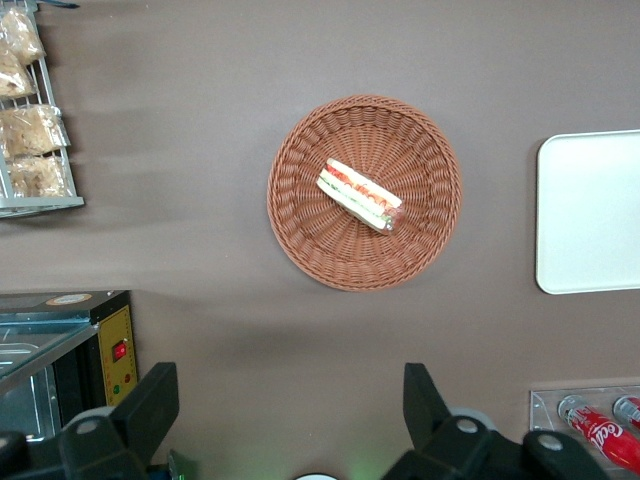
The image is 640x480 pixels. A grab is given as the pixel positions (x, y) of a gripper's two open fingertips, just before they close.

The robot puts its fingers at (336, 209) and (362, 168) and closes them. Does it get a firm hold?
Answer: Yes

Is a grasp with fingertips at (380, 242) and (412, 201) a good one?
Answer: No

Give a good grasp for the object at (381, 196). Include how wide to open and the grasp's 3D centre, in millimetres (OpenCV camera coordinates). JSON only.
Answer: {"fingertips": [[349, 220], [378, 177]], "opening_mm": 72, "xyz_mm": [57, -64, 541]}

